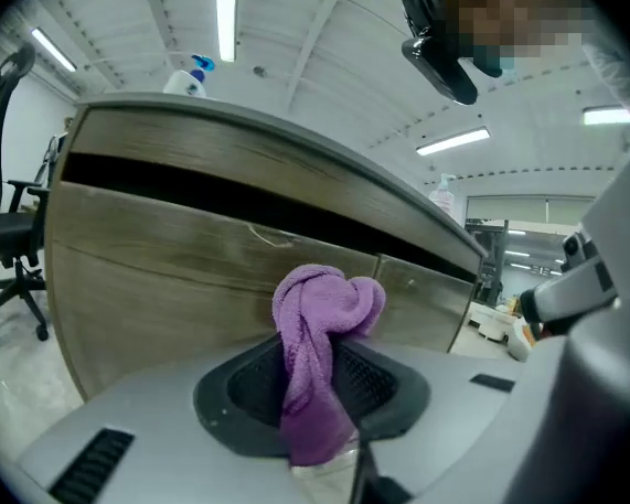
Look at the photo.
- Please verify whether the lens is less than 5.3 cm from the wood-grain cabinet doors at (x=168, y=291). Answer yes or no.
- No
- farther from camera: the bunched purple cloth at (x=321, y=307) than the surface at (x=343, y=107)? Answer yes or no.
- No
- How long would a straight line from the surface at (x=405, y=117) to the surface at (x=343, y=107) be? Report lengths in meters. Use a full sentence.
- In the real scene, the surface at (x=405, y=117) and the surface at (x=343, y=107) are separated by 0.980 m, point to point.
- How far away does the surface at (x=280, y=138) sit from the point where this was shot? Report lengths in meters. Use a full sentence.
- From the viewpoint of this photo, the surface at (x=280, y=138) is 0.128 m away.
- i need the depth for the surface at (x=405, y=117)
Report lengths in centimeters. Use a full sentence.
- From the lens, the surface at (x=405, y=117) is about 200.4 cm away.
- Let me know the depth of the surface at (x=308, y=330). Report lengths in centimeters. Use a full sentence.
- Relative to the camera, the surface at (x=308, y=330) sits at a depth of 8.9 cm.
